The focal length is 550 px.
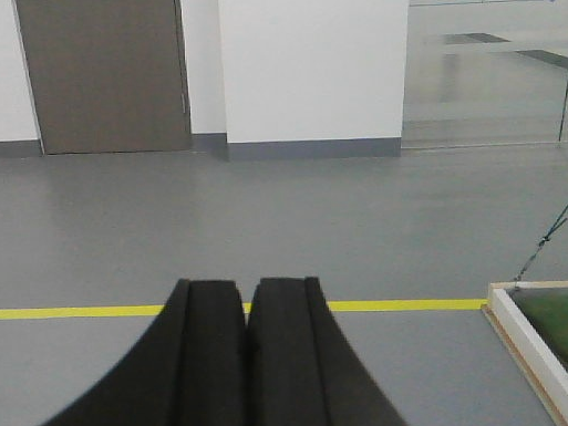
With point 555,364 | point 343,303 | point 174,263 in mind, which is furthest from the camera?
point 174,263

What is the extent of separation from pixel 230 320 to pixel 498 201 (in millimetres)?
2532

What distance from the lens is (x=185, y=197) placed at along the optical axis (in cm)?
258.3

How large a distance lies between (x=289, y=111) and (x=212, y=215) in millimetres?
865

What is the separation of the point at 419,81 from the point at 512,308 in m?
1.731

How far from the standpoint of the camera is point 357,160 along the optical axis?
3.005 m

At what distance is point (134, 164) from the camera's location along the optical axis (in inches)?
120.11

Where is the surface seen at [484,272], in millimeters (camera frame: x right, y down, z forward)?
(673, 199, 1932)

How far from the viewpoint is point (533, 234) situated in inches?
86.23

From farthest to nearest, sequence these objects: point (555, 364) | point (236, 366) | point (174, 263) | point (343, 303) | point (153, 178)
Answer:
point (153, 178) > point (174, 263) > point (343, 303) > point (555, 364) > point (236, 366)

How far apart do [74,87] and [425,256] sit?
221.3cm

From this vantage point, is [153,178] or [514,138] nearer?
[153,178]

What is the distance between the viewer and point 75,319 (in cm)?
170.6

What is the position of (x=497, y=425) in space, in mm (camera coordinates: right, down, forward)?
(479, 478, 1318)

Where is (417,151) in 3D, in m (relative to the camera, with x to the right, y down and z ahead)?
(0.747, -0.350, 3.120)

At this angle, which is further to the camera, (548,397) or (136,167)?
(136,167)

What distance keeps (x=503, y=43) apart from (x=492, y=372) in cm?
207.6

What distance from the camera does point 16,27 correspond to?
9.662 feet

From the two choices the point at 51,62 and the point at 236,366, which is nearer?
the point at 236,366

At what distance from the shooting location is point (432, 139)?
3149 millimetres

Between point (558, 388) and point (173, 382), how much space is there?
1435mm

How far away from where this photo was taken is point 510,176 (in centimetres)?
273.6

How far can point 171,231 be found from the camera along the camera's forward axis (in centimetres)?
225.8
